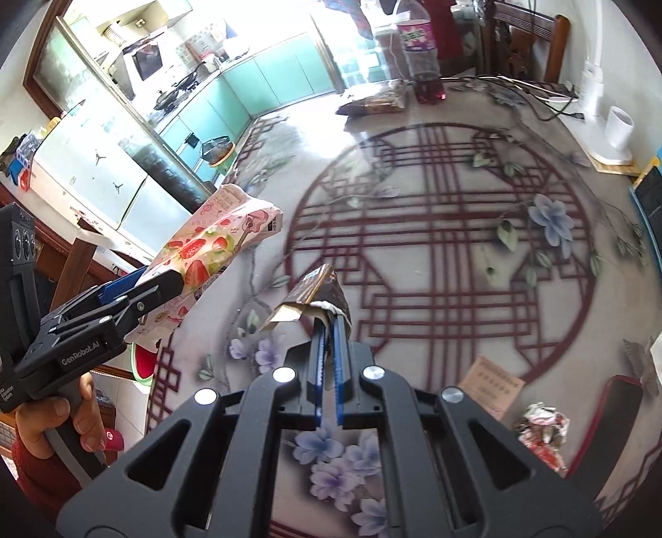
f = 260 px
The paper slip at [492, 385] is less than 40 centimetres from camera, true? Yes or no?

yes

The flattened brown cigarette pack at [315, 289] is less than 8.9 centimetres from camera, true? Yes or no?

no

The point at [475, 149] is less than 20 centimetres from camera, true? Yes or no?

no

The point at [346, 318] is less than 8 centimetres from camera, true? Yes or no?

no

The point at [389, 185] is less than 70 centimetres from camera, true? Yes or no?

yes

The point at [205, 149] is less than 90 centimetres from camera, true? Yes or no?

no

